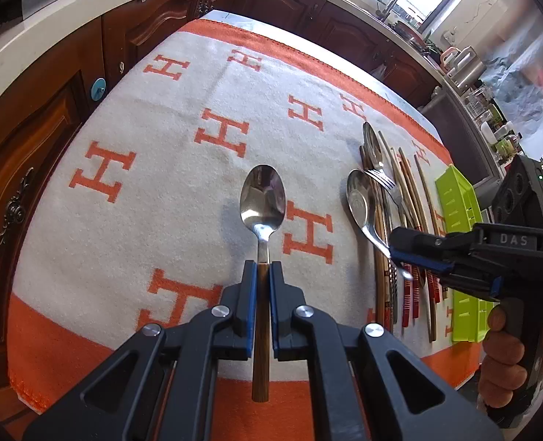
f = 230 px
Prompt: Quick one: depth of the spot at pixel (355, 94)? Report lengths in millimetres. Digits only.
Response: 321

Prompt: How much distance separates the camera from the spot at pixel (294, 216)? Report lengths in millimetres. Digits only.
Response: 183

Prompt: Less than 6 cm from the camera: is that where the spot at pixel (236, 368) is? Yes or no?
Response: No

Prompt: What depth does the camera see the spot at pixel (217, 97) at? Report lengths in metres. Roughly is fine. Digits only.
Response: 0.20

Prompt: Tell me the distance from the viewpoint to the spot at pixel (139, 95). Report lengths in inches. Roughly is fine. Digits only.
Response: 6

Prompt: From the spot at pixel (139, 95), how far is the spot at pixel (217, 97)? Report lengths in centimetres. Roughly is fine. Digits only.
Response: 8

